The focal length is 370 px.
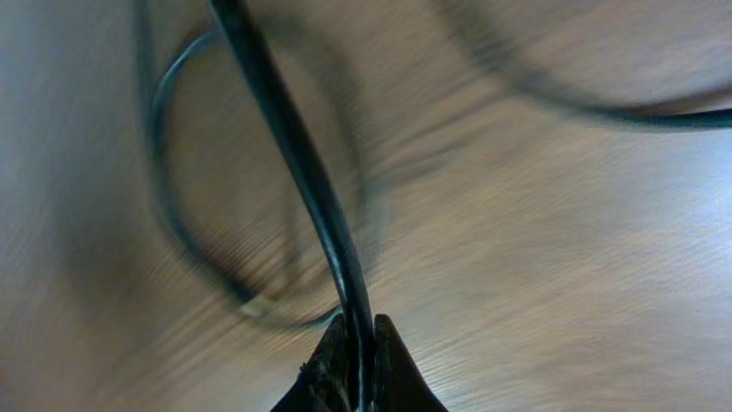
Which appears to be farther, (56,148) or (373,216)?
(56,148)

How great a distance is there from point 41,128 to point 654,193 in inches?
14.33

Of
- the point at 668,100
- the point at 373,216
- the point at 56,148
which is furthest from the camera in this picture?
the point at 56,148

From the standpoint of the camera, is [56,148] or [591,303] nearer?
[591,303]

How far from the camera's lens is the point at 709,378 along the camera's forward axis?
145 millimetres

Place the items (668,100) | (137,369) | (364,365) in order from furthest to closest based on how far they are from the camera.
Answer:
(137,369), (668,100), (364,365)

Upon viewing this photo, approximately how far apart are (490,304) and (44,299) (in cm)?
40.6

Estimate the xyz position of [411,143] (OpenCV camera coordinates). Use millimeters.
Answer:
(21, -26, 162)

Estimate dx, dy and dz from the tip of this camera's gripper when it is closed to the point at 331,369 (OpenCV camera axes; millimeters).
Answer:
(-5, -6, -30)

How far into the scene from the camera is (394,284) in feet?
0.62

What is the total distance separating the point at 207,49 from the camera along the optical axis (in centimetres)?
18.7

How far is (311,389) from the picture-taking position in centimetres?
6.0

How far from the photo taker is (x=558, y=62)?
0.430 feet

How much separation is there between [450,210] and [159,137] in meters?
0.17

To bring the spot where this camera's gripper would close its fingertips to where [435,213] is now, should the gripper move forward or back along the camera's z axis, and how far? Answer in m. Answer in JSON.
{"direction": "forward", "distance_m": 0.073}

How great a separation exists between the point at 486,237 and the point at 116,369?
359mm

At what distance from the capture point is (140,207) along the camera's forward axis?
248 millimetres

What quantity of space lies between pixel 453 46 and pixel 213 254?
0.18 meters

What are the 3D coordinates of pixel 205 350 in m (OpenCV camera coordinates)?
(-0.116, 0.108, 0.272)

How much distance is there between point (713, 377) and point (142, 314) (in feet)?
1.13

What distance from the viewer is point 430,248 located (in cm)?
17.4

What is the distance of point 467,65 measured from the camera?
14.3 centimetres

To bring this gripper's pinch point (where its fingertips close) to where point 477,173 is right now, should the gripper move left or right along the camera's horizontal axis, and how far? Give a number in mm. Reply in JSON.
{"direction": "right", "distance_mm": 48}

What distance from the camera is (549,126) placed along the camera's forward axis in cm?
13.9

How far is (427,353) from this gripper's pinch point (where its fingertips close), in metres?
0.11

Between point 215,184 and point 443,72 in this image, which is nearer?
point 443,72

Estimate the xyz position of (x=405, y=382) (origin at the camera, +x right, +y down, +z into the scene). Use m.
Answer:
(0.007, 0.030, 0.062)
